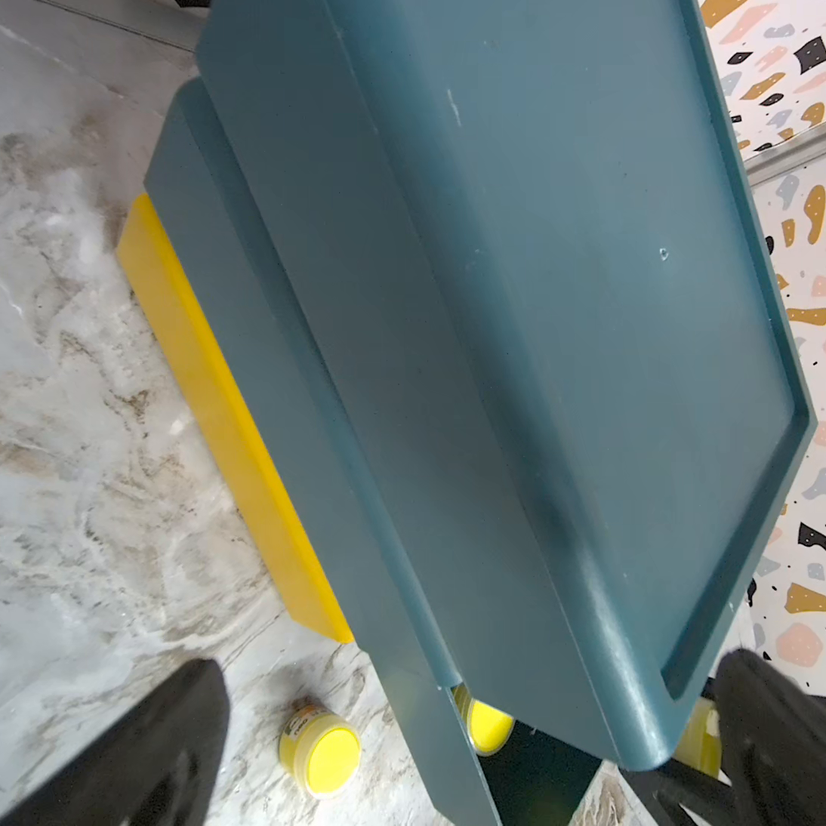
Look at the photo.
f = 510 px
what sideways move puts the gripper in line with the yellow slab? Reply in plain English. 7.4cm left to line up with the yellow slab.
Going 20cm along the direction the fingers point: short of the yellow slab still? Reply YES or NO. NO.
